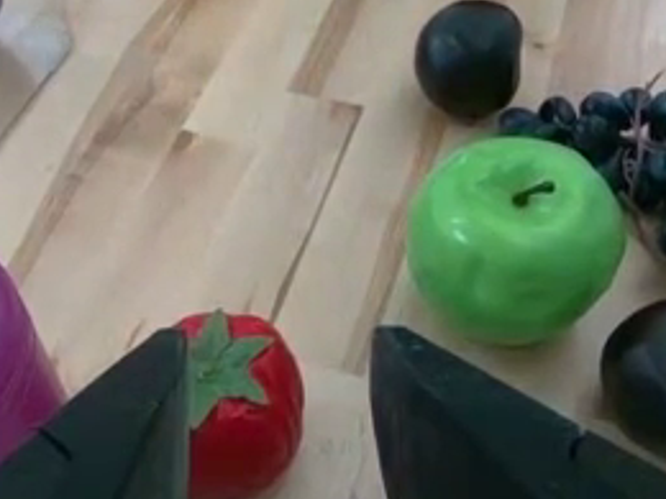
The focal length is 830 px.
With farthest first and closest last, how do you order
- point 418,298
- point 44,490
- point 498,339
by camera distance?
point 418,298 > point 498,339 > point 44,490

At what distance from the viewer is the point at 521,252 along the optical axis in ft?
1.012

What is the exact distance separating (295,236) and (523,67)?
16.9 cm

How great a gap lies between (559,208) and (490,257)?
3.0 cm

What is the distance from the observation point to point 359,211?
404 mm

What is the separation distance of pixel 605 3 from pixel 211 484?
0.370 meters

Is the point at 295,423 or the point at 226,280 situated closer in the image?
the point at 295,423

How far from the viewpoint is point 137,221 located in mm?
398

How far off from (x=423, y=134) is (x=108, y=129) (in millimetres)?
167

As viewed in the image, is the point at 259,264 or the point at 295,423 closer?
the point at 295,423

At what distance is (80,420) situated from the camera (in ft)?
0.245

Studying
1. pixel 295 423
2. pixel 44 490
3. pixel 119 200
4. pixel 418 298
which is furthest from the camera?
pixel 119 200

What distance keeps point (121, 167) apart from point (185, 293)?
0.289ft

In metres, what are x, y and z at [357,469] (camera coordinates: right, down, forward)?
(0.008, 0.084, 0.326)

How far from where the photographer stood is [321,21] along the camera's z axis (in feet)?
1.614

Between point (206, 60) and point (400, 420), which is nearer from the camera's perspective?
point (400, 420)

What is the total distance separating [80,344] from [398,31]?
10.17 inches

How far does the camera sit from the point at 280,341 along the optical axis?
29.5cm

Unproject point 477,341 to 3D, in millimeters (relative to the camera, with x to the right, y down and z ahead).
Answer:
(59, 38, 362)

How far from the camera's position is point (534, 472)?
0.072 m

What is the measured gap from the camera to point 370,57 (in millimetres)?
472

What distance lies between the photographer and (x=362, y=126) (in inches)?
17.24

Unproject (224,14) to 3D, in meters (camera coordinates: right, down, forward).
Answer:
(-0.067, -0.144, 0.496)
